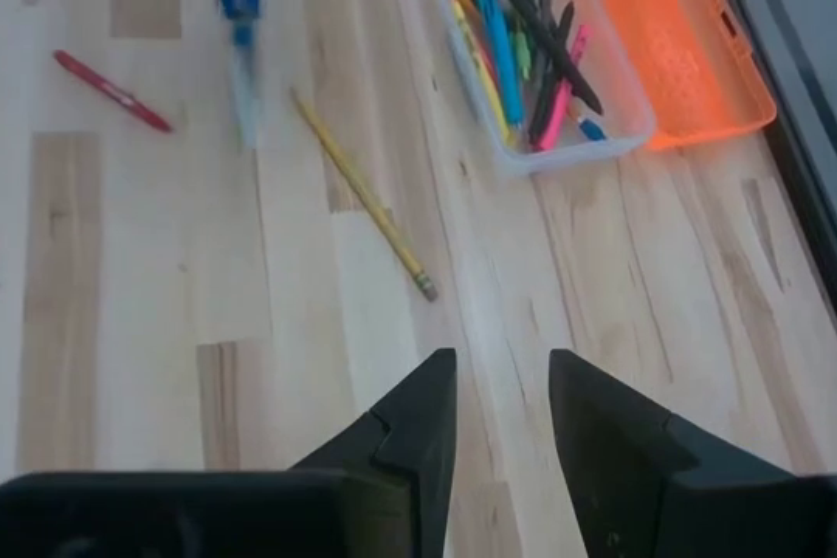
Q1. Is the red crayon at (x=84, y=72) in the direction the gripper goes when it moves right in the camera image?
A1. no

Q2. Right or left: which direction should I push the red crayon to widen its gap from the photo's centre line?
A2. left

